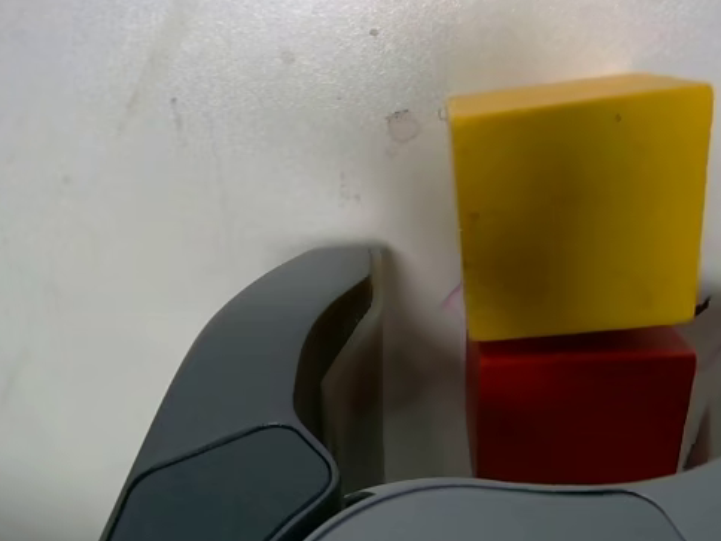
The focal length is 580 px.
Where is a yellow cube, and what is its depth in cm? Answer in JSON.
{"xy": [581, 175], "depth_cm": 9.1}
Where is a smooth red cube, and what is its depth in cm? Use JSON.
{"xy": [525, 410], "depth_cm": 10.8}
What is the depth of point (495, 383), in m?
0.107
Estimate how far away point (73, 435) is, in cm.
17.4
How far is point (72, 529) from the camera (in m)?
0.192
